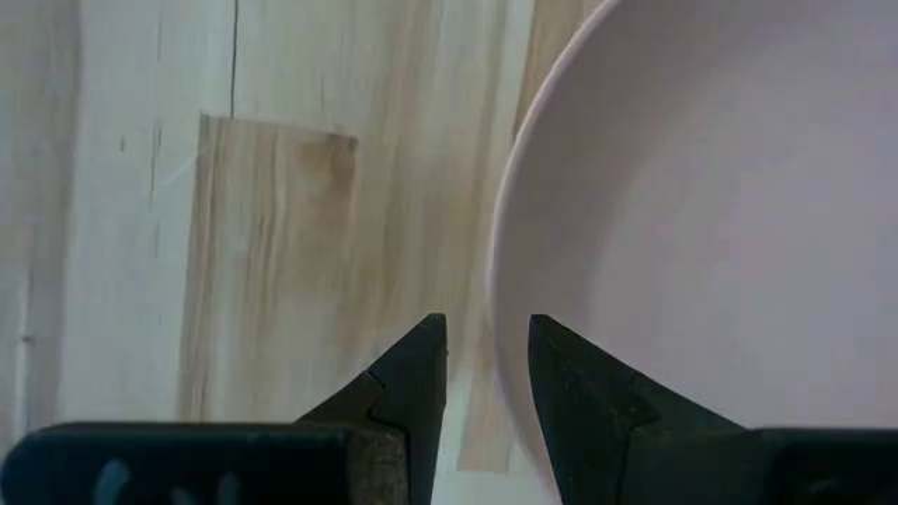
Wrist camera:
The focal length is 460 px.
How far must I translate sideways so my jaws align with the plate at pixel (702, 211) in inches? Reply in plain English.
It's 2.7 inches to the right.
Along the approach vector, what's the offset from the TCP to the plate at pixel (702, 211) in inches? Reply in plain English.
Close to 1.7 inches.
